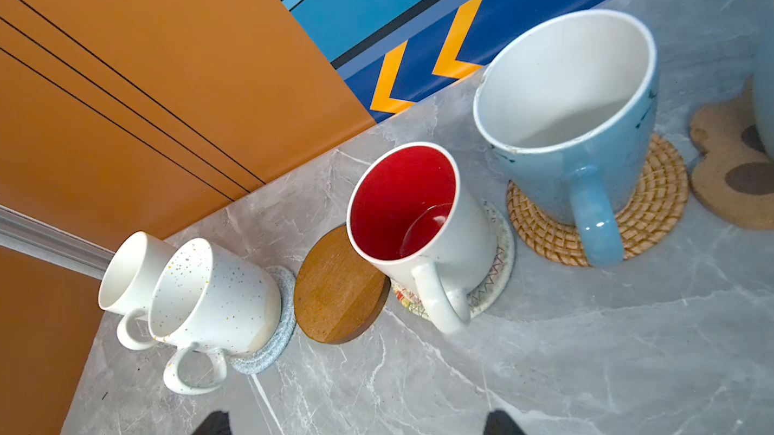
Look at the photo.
[INFO] true width of the plain white cup located at [217, 296] (centimetres): 11.2
[INFO] farther one between the red-inside cup located at [401, 206] and the rattan coaster located at [651, 214]: red-inside cup
[INFO] the paw-print coaster located at [734, 169]/the plain white cup located at [217, 296] closer to camera: paw-print coaster
